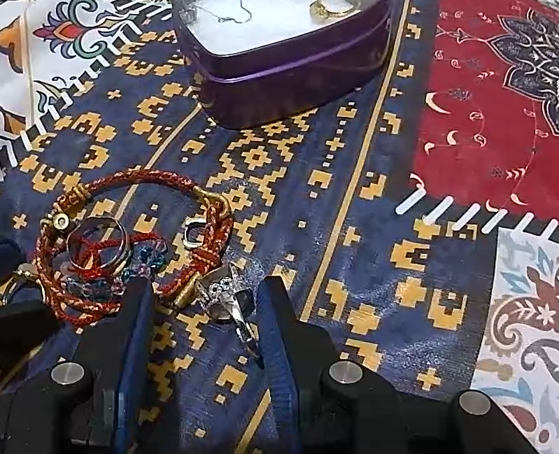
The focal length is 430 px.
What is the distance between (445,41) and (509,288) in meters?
0.130

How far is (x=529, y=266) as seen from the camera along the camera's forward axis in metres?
0.121

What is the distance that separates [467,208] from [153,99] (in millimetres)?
137

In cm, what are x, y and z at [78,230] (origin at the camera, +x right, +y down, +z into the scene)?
(-7.0, 0.2, 14.1)

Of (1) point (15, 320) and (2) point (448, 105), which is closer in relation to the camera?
(1) point (15, 320)

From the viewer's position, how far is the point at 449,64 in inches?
7.10

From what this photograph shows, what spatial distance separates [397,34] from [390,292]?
0.136 metres

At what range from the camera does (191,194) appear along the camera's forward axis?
0.148 m

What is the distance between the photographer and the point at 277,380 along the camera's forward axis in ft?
0.292

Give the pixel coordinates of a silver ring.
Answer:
(229, 294)

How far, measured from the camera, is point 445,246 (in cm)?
12.9

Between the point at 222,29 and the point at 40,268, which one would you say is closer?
the point at 40,268

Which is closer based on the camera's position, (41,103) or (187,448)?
(187,448)

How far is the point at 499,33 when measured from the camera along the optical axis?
191 millimetres

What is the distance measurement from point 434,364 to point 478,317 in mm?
19

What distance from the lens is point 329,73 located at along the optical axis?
6.32 inches

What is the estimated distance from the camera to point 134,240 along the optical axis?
0.139 metres

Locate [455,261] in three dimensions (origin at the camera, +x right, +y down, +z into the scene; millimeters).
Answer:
(54, 11, 126)
